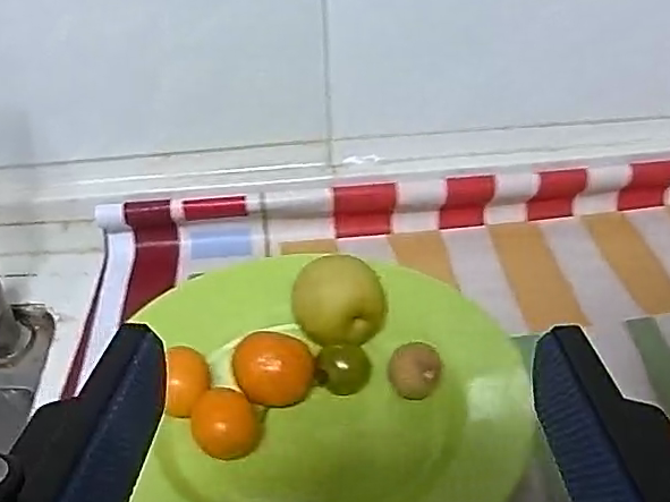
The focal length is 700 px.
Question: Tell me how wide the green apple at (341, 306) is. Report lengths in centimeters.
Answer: 4.9

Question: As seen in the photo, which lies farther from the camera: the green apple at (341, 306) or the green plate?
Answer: green apple

